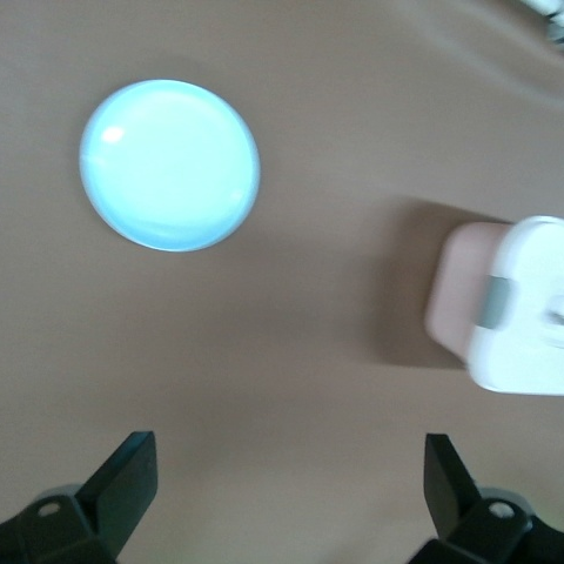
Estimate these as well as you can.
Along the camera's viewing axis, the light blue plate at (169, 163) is 51.5 cm out.
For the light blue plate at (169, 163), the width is 19.2 cm.
